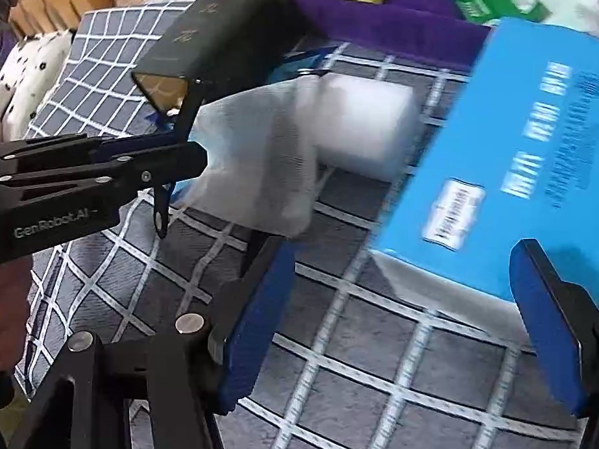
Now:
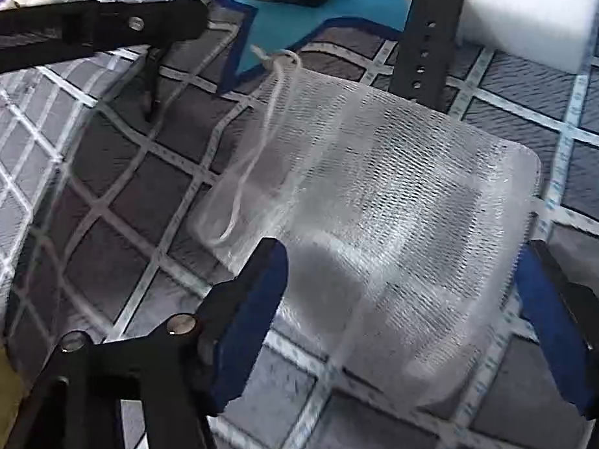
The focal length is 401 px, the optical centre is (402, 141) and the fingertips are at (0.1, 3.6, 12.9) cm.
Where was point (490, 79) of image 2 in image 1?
[326, 192]
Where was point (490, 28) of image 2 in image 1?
[325, 156]
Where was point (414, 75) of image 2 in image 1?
[273, 200]
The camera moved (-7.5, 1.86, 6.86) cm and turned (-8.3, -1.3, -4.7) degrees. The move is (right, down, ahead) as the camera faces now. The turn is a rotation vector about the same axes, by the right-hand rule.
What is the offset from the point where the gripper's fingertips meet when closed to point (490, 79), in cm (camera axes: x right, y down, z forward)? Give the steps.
Match in image 1: (326, 192)
Lens distortion: small
Without the rotation = (326, 192) rotated by (8.3, 1.3, 4.7) degrees = (334, 128)
Shift in x = 334 - 490 = -156 px
Pixels from centre = 334 - 402 = -68 px
Depth = (focal length · move right - pixels from centre · move ahead) / shift = (401 · (-7.5) - (-68) · 6.86) / (-156) = (-3007.5 - (-466.48)) / (-156) = -2541.02 / (-156) = 16.3 cm
Right of the camera = (x - centre x) · depth / focal length = (490 - 402) · 16.3 / 401 = 3.6 cm
Down from the camera = (y - centre y) · depth / focal length = (79 - 141) · 16.3 / 401 = -2.5 cm
Offset = (right, down, depth) - fingertips = (3.6, -2.5, 16.3) - (0.1, 3.6, 12.9) = (3.5, -6.1, 3.4) cm
Would closing now pinch that exact spot? no
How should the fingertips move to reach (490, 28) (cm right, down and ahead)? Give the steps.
Match in image 1: (325, 156)
Lens distortion: small
Without the rotation = (325, 156) rotated by (8.3, 1.3, 4.7) degrees = (335, 92)
Shift in x = 335 - 490 = -155 px
Pixels from centre = 335 - 402 = -67 px
Depth = (focal length · move right - pixels from centre · move ahead) / shift = (401 · (-7.5) - (-67) · 6.86) / (-155) = (-3007.5 - (-459.62)) / (-155) = -2547.88 / (-155) = 16.4 cm
Right of the camera ≈ 3.8 cm
Down from the camera ≈ -4.9 cm
Offset = (right, down, depth) - fingertips = (3.8, -4.9, 16.4) - (0.1, 3.6, 12.9) = (3.7, -8.5, 3.5) cm
Would closing now pinch that exact spot? no
